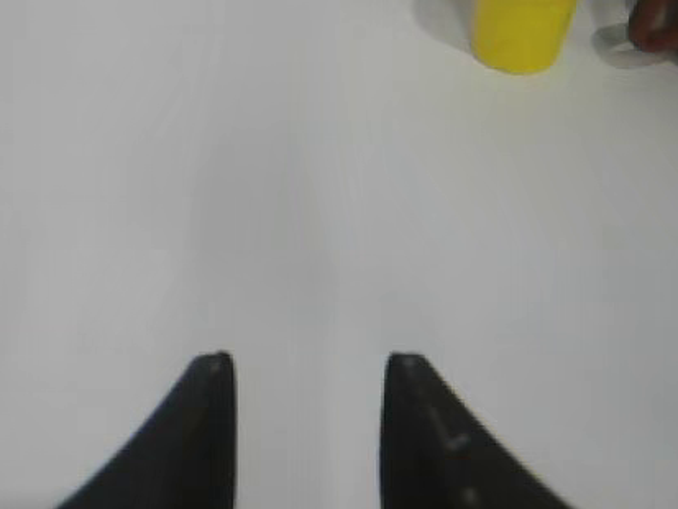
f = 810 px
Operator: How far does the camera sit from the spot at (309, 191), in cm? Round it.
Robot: 39 centimeters
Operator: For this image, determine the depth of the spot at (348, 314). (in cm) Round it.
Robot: 35 centimeters
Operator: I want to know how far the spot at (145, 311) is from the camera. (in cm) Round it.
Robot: 34 centimeters
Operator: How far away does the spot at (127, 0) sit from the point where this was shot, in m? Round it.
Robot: 0.49 meters
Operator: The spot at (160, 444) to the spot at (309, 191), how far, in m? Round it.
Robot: 0.30 meters
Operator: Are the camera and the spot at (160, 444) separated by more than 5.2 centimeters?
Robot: Yes
